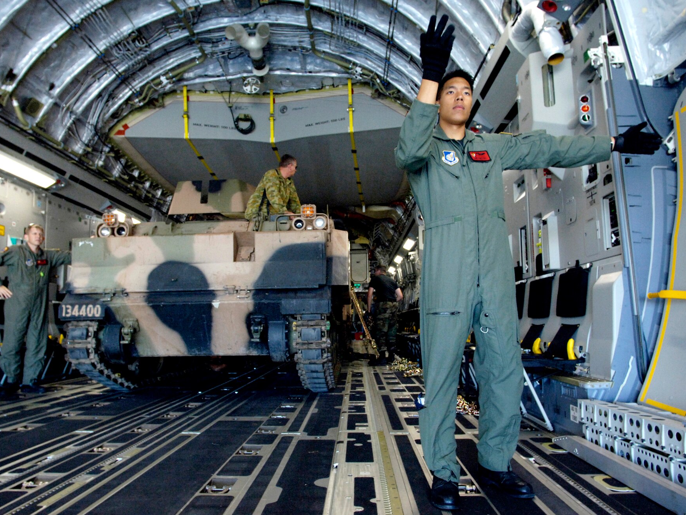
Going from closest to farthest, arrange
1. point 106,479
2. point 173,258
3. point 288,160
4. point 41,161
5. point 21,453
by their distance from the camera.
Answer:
point 106,479 → point 21,453 → point 173,258 → point 288,160 → point 41,161

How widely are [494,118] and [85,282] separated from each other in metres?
4.61

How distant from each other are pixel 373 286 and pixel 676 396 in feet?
20.6

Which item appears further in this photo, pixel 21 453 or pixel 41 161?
pixel 41 161

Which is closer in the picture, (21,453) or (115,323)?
(21,453)

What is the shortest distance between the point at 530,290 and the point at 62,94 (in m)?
6.62

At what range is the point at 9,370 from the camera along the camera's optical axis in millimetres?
5492

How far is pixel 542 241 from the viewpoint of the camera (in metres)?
3.94

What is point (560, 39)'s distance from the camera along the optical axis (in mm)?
3470

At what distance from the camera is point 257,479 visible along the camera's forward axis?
2.31m

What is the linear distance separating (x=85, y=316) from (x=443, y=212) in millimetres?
3732

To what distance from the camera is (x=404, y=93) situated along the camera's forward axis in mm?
7216

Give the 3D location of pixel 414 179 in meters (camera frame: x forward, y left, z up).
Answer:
(2.38, -0.35, 0.38)

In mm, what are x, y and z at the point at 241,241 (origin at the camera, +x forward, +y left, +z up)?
(4780, 1003, 161)

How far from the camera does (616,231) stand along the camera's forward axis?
3.01 m

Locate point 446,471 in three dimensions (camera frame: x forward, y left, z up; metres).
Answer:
(2.04, -0.43, -0.89)

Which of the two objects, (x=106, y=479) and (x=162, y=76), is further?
(x=162, y=76)

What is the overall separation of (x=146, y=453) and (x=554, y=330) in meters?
2.86

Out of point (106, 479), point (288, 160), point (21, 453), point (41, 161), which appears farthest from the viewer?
point (41, 161)

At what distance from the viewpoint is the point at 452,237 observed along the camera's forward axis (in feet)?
7.18

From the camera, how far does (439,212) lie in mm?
2263

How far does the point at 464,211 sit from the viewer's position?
2.21 meters

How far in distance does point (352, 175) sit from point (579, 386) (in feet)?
23.9
